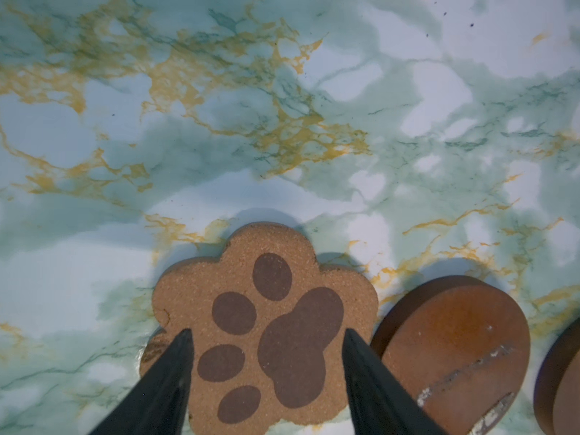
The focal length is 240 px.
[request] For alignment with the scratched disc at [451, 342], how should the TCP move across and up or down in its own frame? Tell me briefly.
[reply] Go 11.1 centimeters to the right and 4.7 centimeters down.
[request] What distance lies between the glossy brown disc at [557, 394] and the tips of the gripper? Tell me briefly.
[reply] Estimated at 22.6 centimeters.
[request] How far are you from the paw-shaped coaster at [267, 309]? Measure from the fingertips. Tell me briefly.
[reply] Approximately 3.4 centimeters.
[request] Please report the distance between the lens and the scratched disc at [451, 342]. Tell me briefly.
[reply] It's roughly 14.5 centimeters from the lens.
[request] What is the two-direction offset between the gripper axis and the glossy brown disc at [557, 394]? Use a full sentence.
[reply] Move the gripper 20.1 centimeters to the right and 10.0 centimeters down.
